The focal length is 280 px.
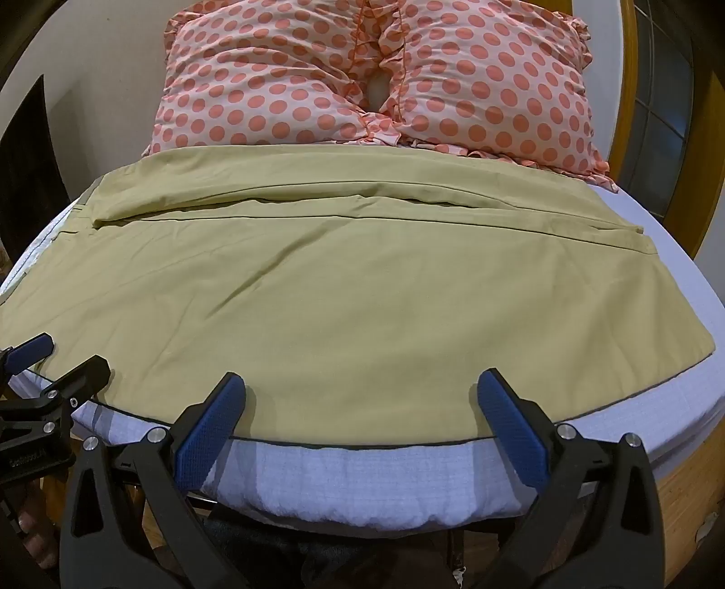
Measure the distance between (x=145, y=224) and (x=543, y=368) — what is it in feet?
1.266

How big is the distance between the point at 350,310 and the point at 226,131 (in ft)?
1.316

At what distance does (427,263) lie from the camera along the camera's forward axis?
17.8 cm

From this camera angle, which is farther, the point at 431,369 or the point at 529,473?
the point at 431,369

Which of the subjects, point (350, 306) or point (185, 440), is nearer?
point (185, 440)

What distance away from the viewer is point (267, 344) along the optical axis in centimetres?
13.7

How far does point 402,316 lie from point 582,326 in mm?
123

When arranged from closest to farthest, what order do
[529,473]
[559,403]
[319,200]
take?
[529,473]
[559,403]
[319,200]

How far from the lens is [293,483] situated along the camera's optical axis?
89 millimetres

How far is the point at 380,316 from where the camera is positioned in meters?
0.149

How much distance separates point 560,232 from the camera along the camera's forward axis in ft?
0.706

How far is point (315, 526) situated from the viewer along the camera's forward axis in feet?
0.272

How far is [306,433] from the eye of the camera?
10.5cm

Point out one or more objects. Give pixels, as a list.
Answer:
- leg hems (680, 335)

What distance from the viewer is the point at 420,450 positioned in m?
0.099

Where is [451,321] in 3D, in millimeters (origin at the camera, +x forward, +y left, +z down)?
(145, -48, 15)

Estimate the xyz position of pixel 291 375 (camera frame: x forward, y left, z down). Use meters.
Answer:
(0.125, 0.033, 0.038)

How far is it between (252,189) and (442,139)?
0.939 feet
